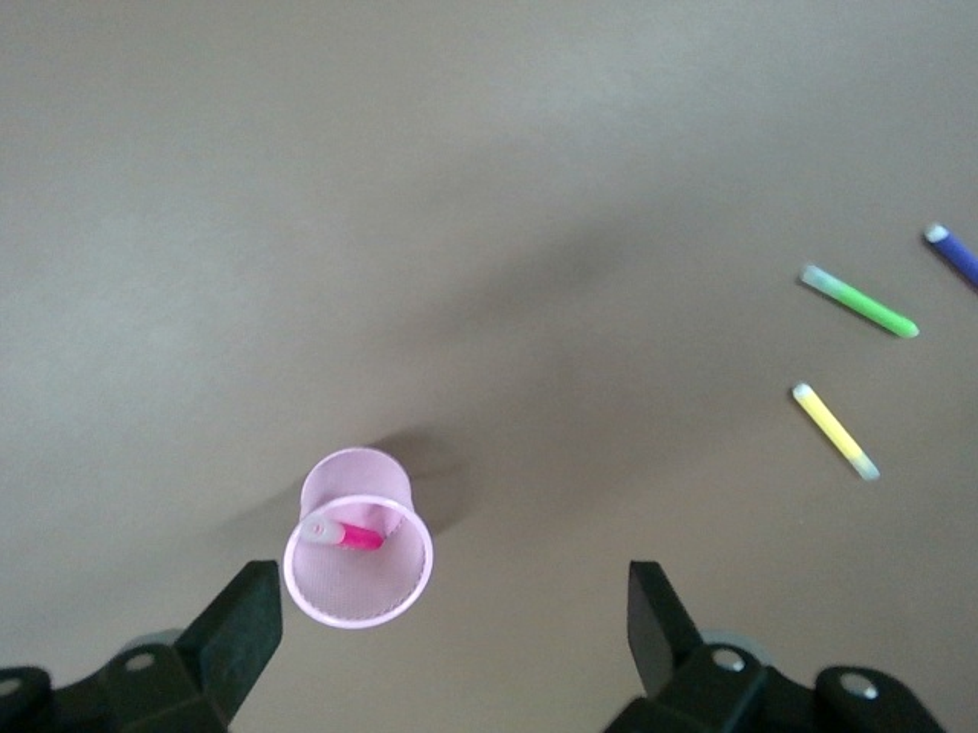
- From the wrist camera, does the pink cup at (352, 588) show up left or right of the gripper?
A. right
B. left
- B. left
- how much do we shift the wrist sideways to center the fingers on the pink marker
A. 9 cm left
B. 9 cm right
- A. 9 cm left
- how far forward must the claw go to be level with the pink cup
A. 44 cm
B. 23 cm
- B. 23 cm
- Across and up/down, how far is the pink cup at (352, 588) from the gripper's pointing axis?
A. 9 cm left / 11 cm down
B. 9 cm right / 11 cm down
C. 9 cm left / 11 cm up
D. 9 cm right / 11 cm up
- A. 9 cm left / 11 cm down
